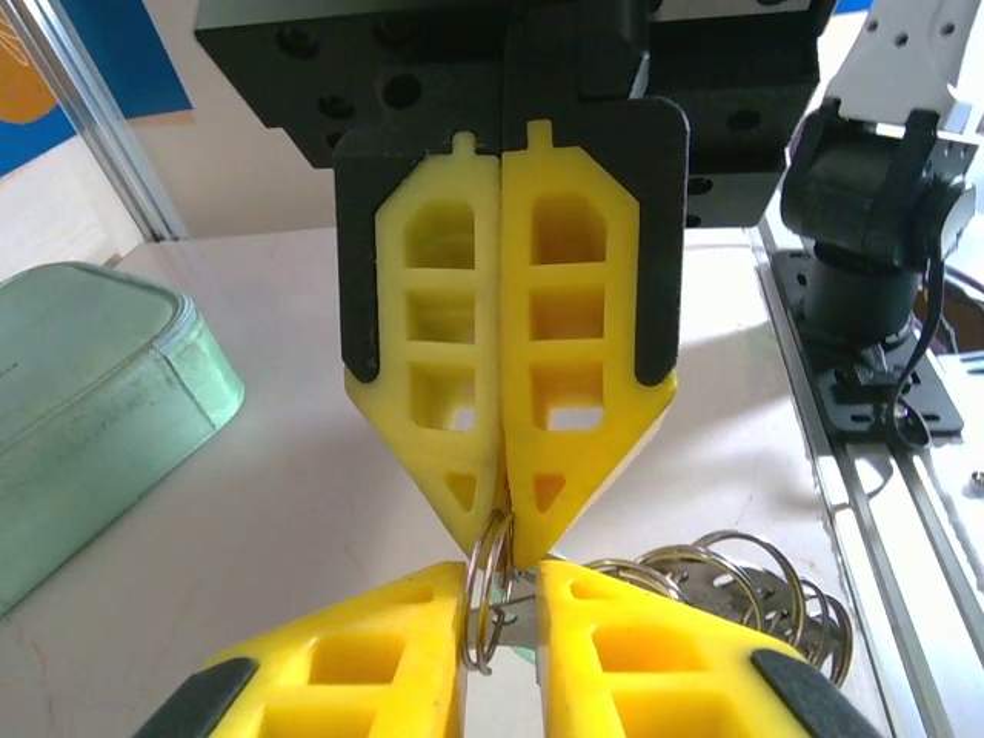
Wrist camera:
Depth to the mint-green rounded case near (77, 415), please. Round it. Don't use digits.
thirty-six centimetres
Could you work out how far sideways the hand must move to line up with the mint-green rounded case near (77, 415)? Round it. Don't use digits.
twenty-six centimetres left
